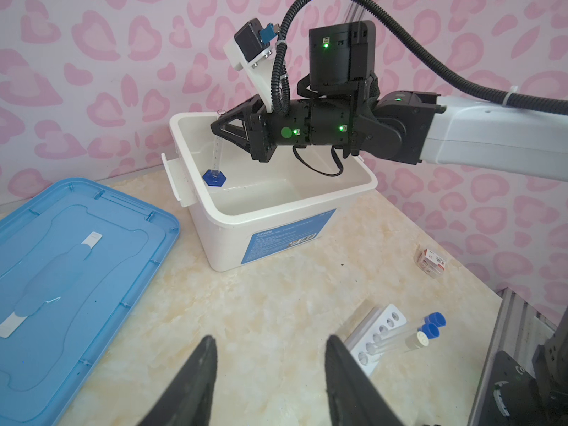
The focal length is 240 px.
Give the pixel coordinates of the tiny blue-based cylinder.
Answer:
[216,156]

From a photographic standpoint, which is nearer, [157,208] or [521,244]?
[157,208]

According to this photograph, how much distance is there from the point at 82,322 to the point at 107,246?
0.115m

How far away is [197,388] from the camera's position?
6.9 cm

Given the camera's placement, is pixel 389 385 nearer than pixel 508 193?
Yes

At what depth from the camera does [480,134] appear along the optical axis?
0.768 feet

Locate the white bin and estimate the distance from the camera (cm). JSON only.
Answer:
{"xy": [218, 236], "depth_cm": 33.2}

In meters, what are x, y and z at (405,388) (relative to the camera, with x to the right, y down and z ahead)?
(0.200, 0.273, 0.412)

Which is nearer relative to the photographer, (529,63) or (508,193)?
(529,63)

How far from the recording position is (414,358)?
1.483 ft

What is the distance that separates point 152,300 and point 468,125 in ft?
1.479

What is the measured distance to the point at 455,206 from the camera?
0.691 metres

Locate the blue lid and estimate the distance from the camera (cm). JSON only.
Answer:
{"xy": [47, 276], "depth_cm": 32.9}

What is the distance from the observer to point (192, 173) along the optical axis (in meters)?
0.317

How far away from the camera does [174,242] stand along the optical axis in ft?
1.381

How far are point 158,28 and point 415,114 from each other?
42.9 centimetres

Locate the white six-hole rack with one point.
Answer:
[381,330]

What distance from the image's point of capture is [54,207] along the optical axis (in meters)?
0.395

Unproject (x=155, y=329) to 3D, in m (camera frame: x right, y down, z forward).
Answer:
(-0.192, 0.161, 0.341)

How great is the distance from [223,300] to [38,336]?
241 millimetres

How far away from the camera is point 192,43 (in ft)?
1.473
